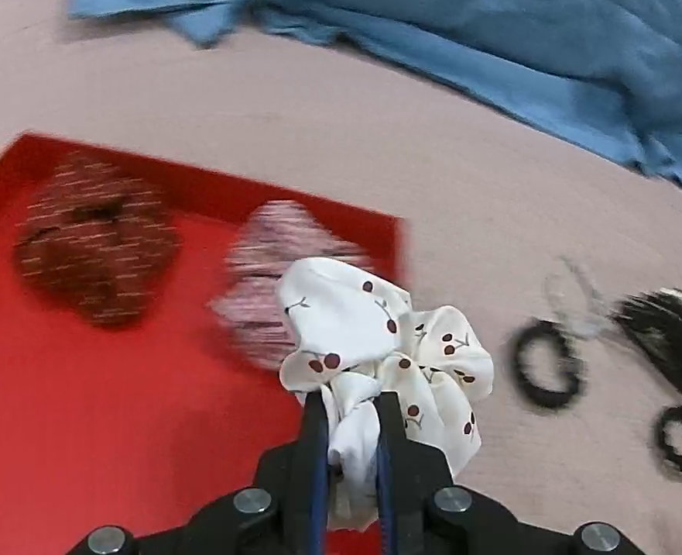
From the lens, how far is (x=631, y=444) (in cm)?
23.7

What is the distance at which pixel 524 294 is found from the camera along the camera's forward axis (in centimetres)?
29.6

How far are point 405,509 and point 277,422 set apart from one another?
0.130 m

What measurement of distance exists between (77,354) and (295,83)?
30.3 cm

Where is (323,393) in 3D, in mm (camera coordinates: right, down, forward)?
(-4, 27, 111)

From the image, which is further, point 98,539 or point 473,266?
point 473,266

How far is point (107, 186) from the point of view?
21.9cm

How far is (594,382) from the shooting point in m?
0.262

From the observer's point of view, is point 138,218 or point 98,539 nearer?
point 98,539

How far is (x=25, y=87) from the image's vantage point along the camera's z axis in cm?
31.7

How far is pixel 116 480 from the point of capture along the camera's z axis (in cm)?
16.3

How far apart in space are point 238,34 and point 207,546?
48.4 centimetres

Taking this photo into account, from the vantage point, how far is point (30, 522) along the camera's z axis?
14.0 centimetres

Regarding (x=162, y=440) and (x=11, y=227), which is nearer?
(x=162, y=440)

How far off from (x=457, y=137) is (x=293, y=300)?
1.051ft

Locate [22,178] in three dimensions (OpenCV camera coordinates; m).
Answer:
(-0.196, -0.061, 0.241)

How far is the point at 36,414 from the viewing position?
169 mm

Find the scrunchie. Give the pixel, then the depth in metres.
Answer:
(388,360), 0.118 metres
